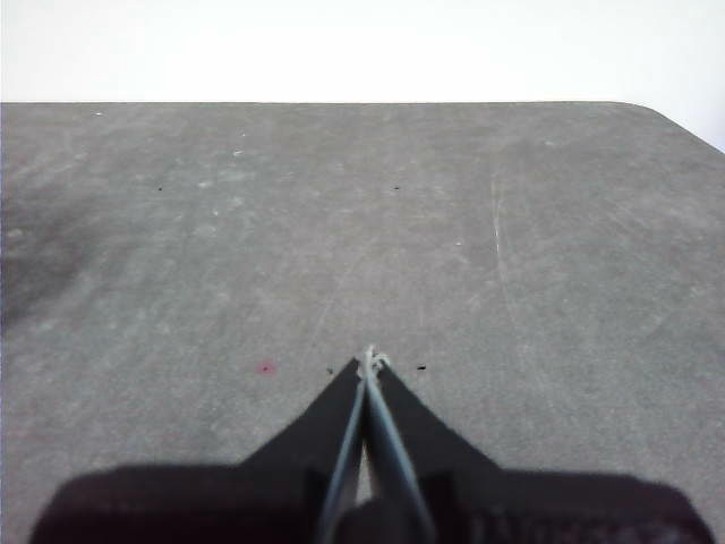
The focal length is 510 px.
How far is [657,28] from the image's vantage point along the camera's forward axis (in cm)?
66.5

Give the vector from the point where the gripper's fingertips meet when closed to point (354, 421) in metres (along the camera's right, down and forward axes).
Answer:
(-0.003, 0.003, -0.037)

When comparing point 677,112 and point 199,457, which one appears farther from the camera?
point 677,112

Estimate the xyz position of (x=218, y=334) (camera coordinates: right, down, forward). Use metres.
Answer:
(-0.096, 0.040, 0.318)

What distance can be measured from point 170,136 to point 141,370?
395 mm

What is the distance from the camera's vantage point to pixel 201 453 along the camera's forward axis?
24.7 centimetres

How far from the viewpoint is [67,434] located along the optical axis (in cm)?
25.6

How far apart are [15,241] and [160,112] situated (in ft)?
1.10

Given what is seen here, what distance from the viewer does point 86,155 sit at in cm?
55.5

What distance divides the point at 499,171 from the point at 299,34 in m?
0.33

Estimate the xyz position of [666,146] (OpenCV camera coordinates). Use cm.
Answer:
(34.1, -14.3, 59.4)

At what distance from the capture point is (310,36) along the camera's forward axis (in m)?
0.67

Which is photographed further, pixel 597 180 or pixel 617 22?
pixel 617 22

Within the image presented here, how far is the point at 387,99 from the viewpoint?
714mm

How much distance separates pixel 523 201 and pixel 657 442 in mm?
266

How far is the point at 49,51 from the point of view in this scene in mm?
670

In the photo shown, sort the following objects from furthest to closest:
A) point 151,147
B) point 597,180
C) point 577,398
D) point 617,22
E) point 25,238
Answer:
point 617,22
point 151,147
point 597,180
point 25,238
point 577,398

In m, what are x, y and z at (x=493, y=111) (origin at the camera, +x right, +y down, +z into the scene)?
(0.167, -0.218, 0.702)

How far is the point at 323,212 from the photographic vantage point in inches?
17.84

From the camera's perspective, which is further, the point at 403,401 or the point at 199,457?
the point at 199,457

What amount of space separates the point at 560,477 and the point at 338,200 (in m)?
0.43

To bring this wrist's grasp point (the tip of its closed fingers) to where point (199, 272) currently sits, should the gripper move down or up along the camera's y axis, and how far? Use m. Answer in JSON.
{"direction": "up", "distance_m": 0.024}

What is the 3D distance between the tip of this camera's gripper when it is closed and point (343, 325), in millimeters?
194

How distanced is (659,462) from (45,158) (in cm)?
60.9

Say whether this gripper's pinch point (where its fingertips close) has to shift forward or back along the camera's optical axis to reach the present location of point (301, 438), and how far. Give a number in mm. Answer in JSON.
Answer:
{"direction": "back", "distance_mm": 47}

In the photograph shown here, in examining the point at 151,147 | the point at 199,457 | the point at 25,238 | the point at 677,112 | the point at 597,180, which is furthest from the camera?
the point at 677,112

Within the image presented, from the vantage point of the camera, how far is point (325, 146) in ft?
1.93
